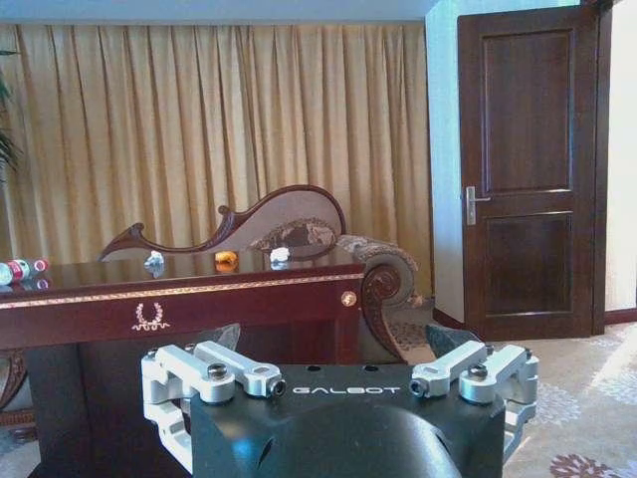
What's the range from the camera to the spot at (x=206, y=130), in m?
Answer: 3.022
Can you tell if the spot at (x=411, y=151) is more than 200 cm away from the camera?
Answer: Yes
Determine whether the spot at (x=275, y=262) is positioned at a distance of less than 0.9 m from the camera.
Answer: No
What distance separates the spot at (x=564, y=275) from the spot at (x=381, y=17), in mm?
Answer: 2201
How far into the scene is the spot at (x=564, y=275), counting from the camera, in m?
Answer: 2.409
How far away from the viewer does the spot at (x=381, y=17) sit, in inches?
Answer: 113.0
